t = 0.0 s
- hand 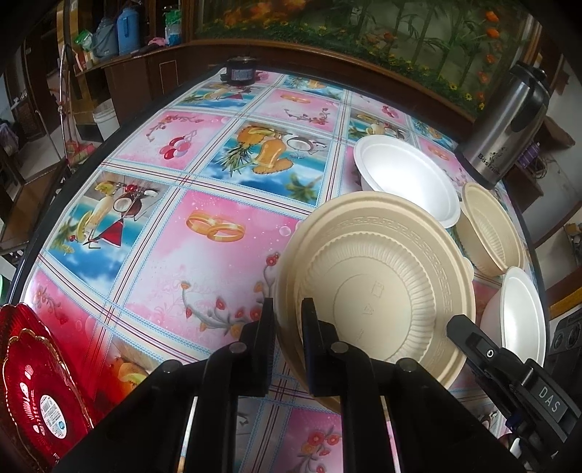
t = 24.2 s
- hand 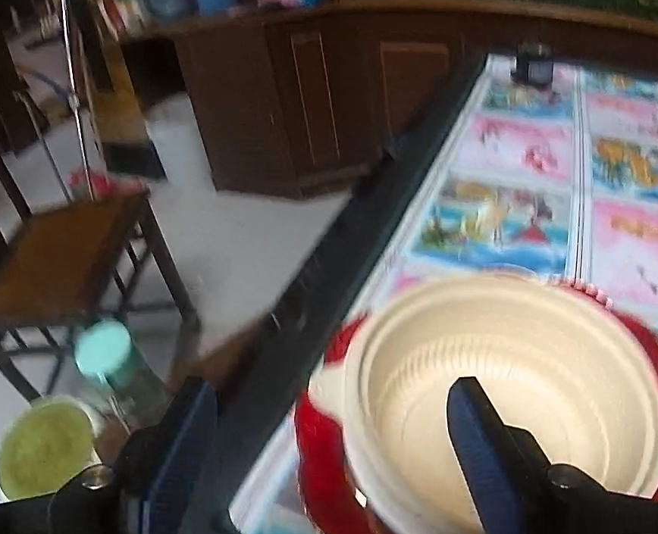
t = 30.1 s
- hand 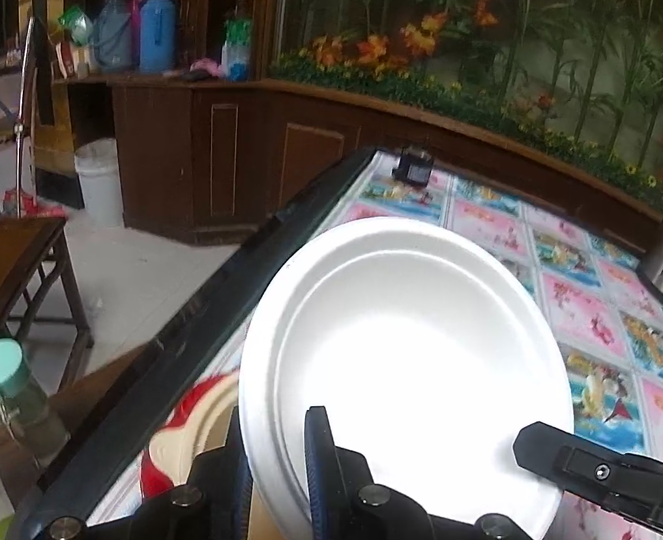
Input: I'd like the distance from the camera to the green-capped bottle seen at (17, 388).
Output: 30.8 centimeters.
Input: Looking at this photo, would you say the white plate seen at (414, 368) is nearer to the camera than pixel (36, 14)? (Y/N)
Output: Y.
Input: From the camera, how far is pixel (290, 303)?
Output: 12.0 centimeters.
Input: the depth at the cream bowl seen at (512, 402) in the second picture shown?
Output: 20.5 centimeters.
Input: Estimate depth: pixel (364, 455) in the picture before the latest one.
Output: 15.5 centimeters.
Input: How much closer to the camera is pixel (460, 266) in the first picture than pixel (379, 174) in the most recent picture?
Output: 55.1 centimeters.
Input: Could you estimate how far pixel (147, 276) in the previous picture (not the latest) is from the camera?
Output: 147.5 centimeters.
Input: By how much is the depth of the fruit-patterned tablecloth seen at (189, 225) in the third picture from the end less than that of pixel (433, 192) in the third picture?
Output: 48.0 centimeters.
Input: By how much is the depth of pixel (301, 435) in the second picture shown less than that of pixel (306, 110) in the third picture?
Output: 119.1 centimeters.
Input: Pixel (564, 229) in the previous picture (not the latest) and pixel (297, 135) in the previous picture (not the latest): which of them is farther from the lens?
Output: Pixel (297, 135) in the previous picture (not the latest).
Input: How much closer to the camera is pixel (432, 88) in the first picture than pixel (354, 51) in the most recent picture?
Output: 52.6 centimeters.
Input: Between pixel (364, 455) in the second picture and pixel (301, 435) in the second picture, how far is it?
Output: 5.6 centimeters.
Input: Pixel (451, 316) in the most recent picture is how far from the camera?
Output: 15.5 centimeters.
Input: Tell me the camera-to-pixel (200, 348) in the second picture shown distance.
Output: 128.9 centimeters.
